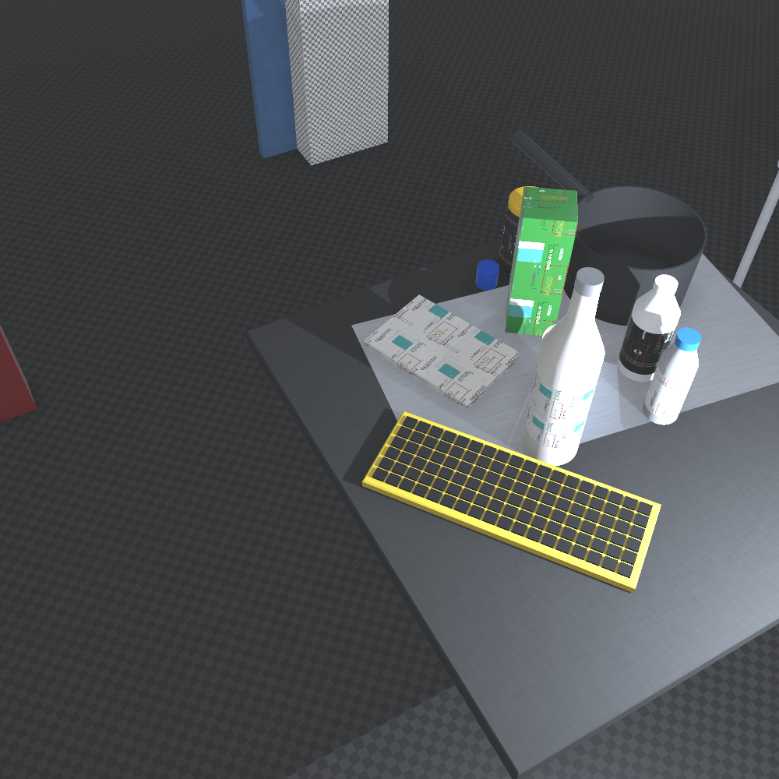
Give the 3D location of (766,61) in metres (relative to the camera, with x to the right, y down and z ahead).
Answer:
(1.530, -1.334, 3.529)

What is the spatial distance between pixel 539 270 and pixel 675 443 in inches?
11.84

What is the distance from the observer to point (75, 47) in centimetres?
355.1

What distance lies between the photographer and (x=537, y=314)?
50.24 inches

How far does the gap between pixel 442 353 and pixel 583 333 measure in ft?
1.033

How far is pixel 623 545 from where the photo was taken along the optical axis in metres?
1.058

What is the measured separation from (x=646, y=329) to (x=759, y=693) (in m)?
1.059

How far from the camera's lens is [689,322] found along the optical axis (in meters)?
1.330

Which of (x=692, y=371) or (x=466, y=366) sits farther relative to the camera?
(x=466, y=366)

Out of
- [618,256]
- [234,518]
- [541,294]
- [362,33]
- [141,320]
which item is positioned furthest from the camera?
[362,33]

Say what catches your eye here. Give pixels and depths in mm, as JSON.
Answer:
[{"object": "bottle", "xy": [565, 376], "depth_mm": 1019}, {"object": "cylinder", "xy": [487, 274], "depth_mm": 1348}]

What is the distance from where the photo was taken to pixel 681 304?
134.9 centimetres

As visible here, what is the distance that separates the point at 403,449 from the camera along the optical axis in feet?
3.773

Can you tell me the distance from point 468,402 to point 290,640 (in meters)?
0.924

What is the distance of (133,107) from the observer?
3.264 m

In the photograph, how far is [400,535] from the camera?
108.2 centimetres

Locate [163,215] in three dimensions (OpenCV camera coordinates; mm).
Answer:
(-739, -571, 2848)

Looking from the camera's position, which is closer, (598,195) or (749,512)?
(749,512)
